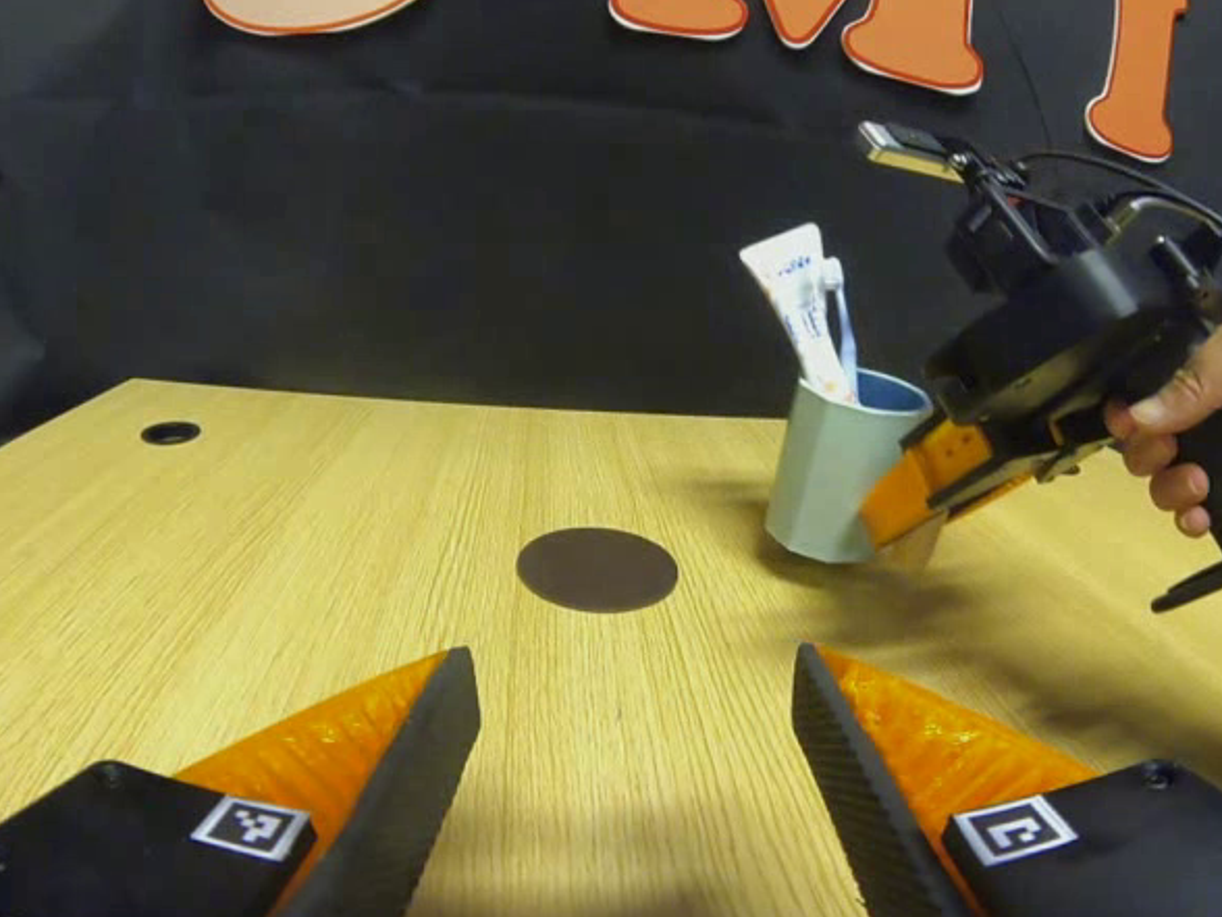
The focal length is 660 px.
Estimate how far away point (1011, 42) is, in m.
0.57
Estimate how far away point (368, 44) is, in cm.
49.2
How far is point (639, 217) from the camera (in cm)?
60.1
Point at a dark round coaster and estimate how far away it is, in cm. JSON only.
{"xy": [601, 570], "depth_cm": 37.4}
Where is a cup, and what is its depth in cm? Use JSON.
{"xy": [840, 446], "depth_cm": 33.7}
